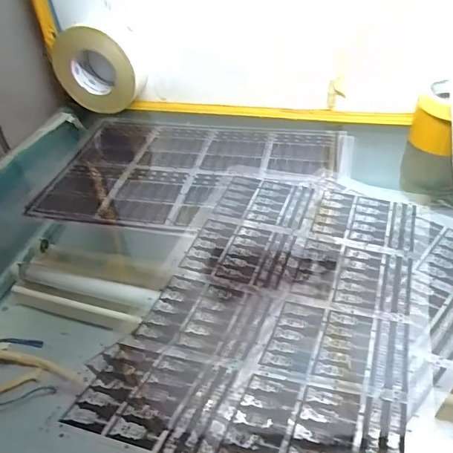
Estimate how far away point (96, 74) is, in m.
0.688
